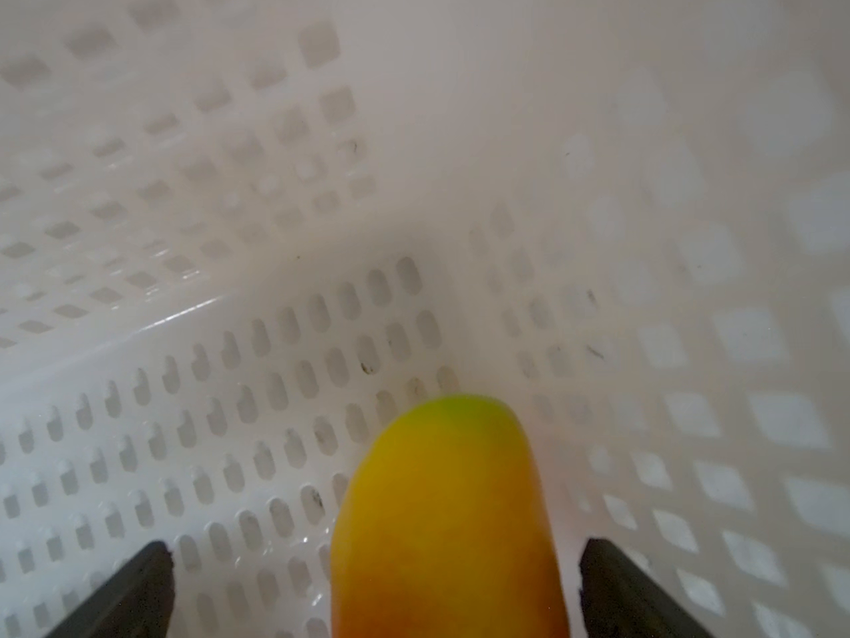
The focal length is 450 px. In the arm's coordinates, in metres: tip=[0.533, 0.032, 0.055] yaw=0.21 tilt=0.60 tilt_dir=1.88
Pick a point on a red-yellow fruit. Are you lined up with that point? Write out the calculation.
Red-yellow fruit: at (449, 547)
Going straight down, the gripper lands at: (373, 568)
Gap right in the image ≈ 0.015 m
Gap up in the image ≈ 0.007 m
Image right, in the arm's axes = (cos(yaw), sin(yaw)) = (cos(0.21), sin(0.21)) = (0.978, 0.208)
Image up, in the arm's axes = (-sin(yaw), cos(yaw)) = (-0.208, 0.978)
Move = gap right · image right + gap up · image up = 0.015 · (0.978, 0.208) + 0.007 · (-0.208, 0.978) = (0.013, 0.010) m
Goal = tip + move = (0.533, 0.032) + (0.013, 0.010) = (0.546, 0.042) m
Distance to move = √(0.013² + 0.010²) = 0.016 m
Lined up (within 0.02 m)? 0.016 < 0.02, so yes
